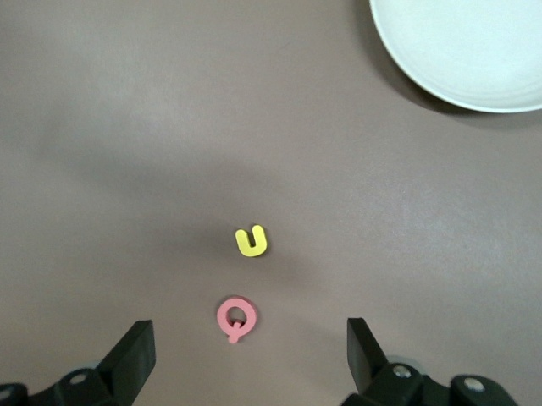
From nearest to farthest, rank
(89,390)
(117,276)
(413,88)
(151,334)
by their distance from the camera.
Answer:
1. (89,390)
2. (151,334)
3. (413,88)
4. (117,276)

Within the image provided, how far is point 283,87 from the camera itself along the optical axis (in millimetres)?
271

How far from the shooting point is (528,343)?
26.1cm

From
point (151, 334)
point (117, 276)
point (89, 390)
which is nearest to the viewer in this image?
point (89, 390)

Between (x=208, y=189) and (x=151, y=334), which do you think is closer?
(x=151, y=334)

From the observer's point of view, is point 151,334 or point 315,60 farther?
point 315,60

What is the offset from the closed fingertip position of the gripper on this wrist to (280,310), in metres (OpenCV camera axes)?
(0.018, 0.031, 0.114)

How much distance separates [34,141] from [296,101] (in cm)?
23.7

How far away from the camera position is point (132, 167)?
28.5cm

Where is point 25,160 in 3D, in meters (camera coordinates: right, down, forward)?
(-0.223, -0.040, 0.293)

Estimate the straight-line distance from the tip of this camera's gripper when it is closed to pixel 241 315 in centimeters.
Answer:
12.2

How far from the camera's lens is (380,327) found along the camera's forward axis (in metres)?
0.271

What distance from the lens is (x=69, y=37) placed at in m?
0.286

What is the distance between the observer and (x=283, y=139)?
273 millimetres

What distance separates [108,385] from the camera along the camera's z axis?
11.0 centimetres

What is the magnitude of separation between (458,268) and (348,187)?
0.364 ft

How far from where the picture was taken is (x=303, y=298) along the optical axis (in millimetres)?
276

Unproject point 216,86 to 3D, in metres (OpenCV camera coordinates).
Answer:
(-0.048, -0.099, 0.276)

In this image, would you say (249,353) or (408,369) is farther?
(249,353)

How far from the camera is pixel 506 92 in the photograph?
0.812 feet

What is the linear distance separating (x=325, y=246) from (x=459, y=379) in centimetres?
17.6

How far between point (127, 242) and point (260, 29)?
21.5 cm

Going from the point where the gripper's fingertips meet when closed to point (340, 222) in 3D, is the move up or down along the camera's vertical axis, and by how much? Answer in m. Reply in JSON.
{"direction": "up", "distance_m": 0.044}

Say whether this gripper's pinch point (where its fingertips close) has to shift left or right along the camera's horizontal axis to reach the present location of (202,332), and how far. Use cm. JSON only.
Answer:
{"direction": "left", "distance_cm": 5.0}

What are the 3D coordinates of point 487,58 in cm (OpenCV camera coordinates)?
(16.7, -11.3, 25.2)

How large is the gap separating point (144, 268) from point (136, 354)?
6.61 inches

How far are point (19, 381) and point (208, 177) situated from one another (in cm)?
25.9
